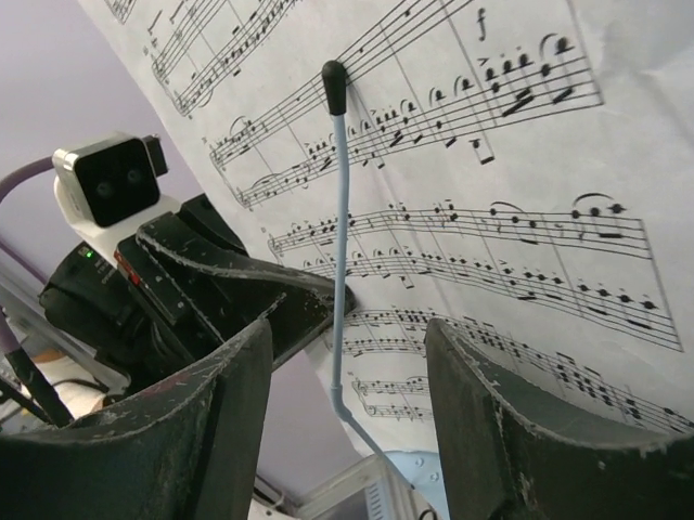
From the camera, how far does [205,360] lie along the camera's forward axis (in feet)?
0.35

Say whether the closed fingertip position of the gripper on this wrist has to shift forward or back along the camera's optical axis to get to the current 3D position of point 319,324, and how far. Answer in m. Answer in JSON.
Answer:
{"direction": "forward", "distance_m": 0.060}

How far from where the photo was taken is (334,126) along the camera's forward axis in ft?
0.45

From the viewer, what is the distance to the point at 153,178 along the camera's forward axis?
0.27 m

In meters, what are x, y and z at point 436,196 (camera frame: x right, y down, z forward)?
(0.022, -0.016, 0.116)

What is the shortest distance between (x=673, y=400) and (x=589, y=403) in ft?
0.09

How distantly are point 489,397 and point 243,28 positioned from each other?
0.13 meters

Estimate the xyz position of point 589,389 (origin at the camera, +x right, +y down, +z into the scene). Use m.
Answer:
(0.056, 0.030, 0.106)

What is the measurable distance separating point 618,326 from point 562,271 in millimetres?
14

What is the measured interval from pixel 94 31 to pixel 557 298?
64.1 cm

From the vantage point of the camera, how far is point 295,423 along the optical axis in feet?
2.68

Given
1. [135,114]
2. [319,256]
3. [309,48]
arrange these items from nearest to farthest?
[309,48] → [319,256] → [135,114]

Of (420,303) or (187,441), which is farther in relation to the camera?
(420,303)

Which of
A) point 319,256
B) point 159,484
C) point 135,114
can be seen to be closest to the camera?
point 159,484

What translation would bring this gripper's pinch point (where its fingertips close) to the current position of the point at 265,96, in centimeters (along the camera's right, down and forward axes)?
(-2.7, -7.5, 0.6)

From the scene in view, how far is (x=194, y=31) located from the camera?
0.16 metres

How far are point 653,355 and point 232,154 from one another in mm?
160

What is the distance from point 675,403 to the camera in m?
0.08

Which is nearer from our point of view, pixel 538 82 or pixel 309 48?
pixel 538 82

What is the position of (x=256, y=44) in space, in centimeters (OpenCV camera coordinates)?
(-2.7, -6.5, 14.2)

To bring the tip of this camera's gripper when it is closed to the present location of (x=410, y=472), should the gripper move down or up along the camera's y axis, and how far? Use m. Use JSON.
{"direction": "down", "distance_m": 0.083}

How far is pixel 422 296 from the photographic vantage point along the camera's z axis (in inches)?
6.08

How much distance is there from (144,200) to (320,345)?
0.14 m

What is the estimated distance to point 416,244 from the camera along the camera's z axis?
137 mm

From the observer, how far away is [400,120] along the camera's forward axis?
11.2 cm

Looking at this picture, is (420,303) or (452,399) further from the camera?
(420,303)

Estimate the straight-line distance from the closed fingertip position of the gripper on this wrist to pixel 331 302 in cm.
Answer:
5.0
